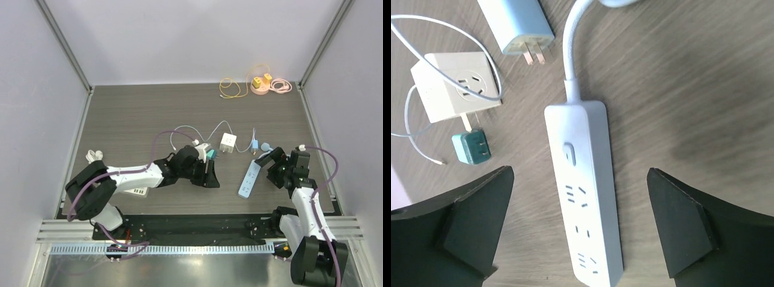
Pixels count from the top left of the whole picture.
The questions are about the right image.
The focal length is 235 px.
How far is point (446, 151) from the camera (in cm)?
41.9
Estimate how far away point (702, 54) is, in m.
0.13
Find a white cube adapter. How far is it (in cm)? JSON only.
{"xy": [436, 94], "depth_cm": 22.1}
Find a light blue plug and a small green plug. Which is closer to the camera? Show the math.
Light blue plug: at (517, 27), depth ≈ 15.7 cm
Small green plug: at (472, 148), depth ≈ 29.5 cm
Depths: 15.7 < 29.5
Closer to the camera: light blue plug
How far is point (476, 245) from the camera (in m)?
0.10
